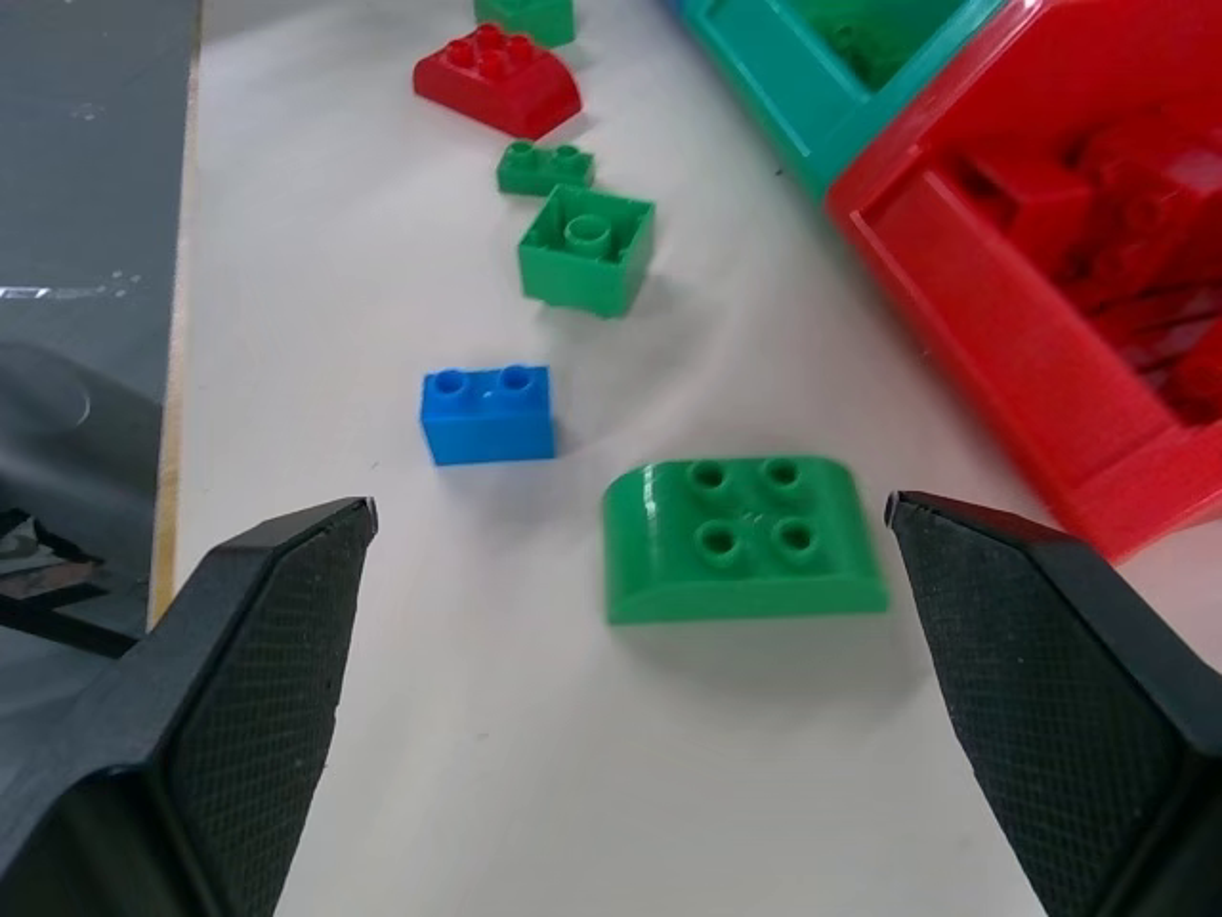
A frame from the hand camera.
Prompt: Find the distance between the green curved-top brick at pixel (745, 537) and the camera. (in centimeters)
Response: 16.2 centimeters

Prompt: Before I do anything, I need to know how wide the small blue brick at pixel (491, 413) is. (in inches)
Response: 1.2 inches

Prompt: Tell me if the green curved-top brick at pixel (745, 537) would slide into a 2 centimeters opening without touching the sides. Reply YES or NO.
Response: NO

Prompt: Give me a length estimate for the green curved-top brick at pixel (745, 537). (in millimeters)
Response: 59 millimeters

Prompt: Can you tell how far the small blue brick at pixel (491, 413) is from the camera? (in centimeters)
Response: 18.5 centimeters

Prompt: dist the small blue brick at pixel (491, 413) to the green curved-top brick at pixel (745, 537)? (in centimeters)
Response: 6.8 centimeters

